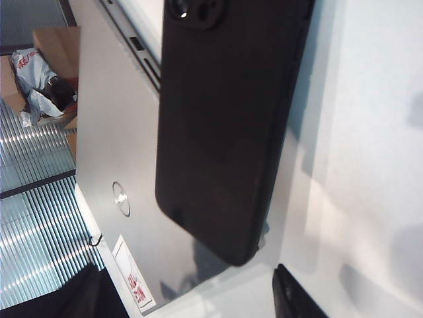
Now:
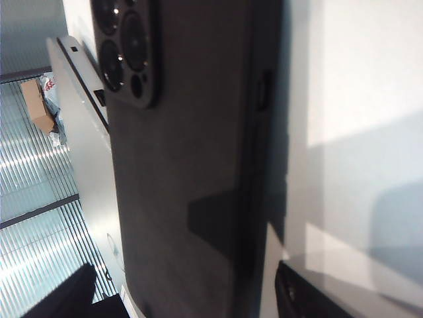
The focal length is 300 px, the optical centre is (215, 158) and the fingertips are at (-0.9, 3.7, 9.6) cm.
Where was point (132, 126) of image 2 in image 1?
[190, 48]
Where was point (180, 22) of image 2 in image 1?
out of view
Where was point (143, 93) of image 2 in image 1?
[208, 17]
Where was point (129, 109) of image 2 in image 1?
[189, 33]
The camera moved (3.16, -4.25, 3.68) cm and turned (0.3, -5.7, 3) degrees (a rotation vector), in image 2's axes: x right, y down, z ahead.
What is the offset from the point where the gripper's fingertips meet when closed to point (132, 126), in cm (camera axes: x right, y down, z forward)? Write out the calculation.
In image 1: (190, 48)
Lens distortion: small
Without the rotation = (190, 48) rotated by (-0.3, 5.7, -3) degrees = (214, 51)
Shift in x = 214 - 132 = 82 px
Pixels from centre = 214 - 215 = -1 px
Depth = (focal length * move right - pixels from centre * move ahead) / shift = (300 * 3.16 - (-1) * 3.68) / 82 = (948 - (-3.68)) / 82 = 951.68 / 82 = 11.6 cm
Right of the camera = (x - centre x) * depth / focal length = (132 - 215) * 11.6 / 300 = -3.2 cm
Down from the camera = (y - centre y) * depth / focal length = (126 - 158) * 11.6 / 300 = -1.2 cm
Offset = (right, down, depth) - fingertips = (-3.2, -1.2, 11.6) - (-0.9, 3.7, 9.6) = (-2.3, -4.9, 2.0) cm
Would the fingertips close on that exact spot? no
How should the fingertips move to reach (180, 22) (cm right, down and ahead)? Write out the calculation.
In image 1: out of view, so can't triangulate
Depth by eye ~ 8.0 cm
Right of the camera = (x - centre x) * depth / focal length = (180 - 215) * 8.0 / 300 = -0.9 cm
Down from the camera = (y - centre y) * depth / focal length = (22 - 158) * 8.0 / 300 = -3.6 cm
Offset = (right, down, depth) - fingertips = (-0.9, -3.6, 8.0) - (-0.9, 3.7, 9.6) = (0.0, -7.3, -1.6) cm
Would the fingertips close on that exact spot? no
